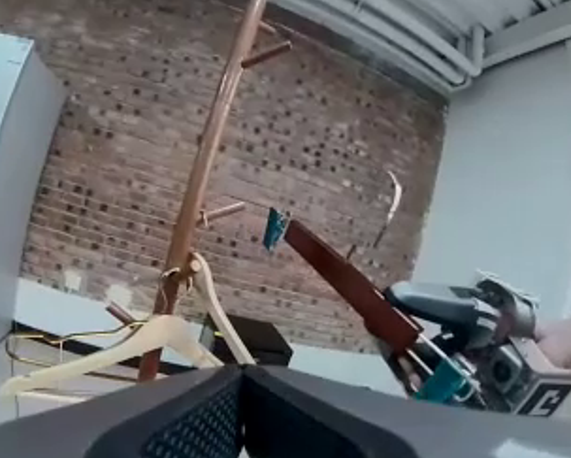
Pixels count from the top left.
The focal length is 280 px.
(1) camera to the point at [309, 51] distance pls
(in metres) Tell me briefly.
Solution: About 1.75 meters from the camera.
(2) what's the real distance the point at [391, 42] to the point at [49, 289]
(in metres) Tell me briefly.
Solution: Straight line: 2.70 meters.
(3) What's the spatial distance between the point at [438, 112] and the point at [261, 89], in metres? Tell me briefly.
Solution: roughly 1.51 meters
